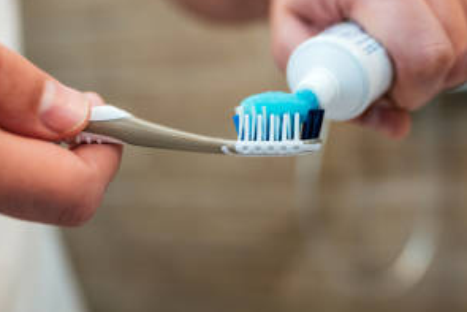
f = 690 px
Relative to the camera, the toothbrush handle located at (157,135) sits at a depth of 21.2 centimetres.
